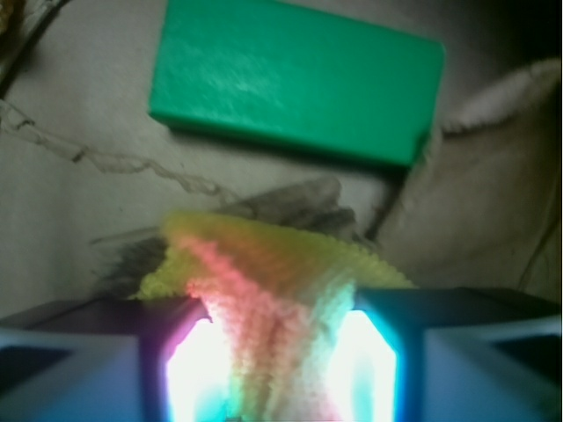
The camera's distance to the spot at pixel [34, 200] comes out to 69 mm.
The depth of the spot at pixel [132, 194] is 72 mm.
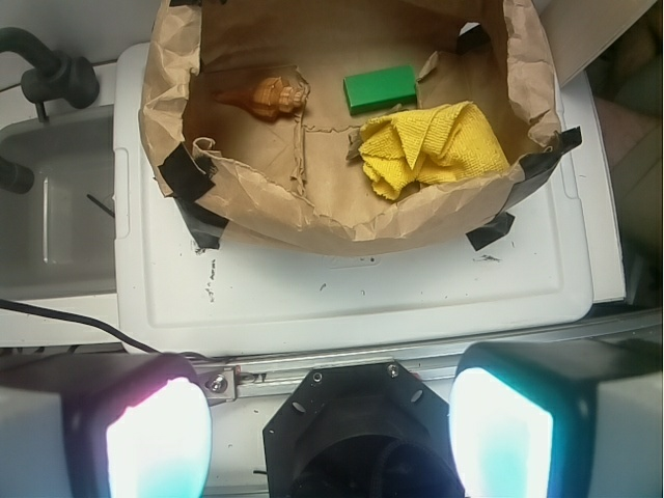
The camera's distance to the spot at pixel [305, 160] comes out to 297 mm.
The depth of the spot at pixel [36, 40] is 260 mm.
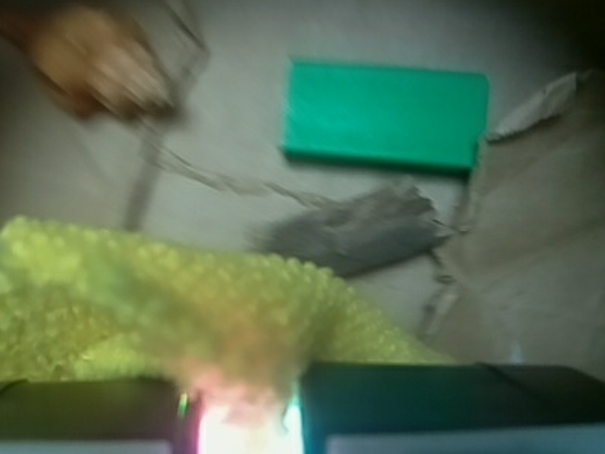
The camera's distance to the spot at pixel [274, 123] comes out to 169 mm.
The depth of the spot at pixel [417, 208] is 153 mm.
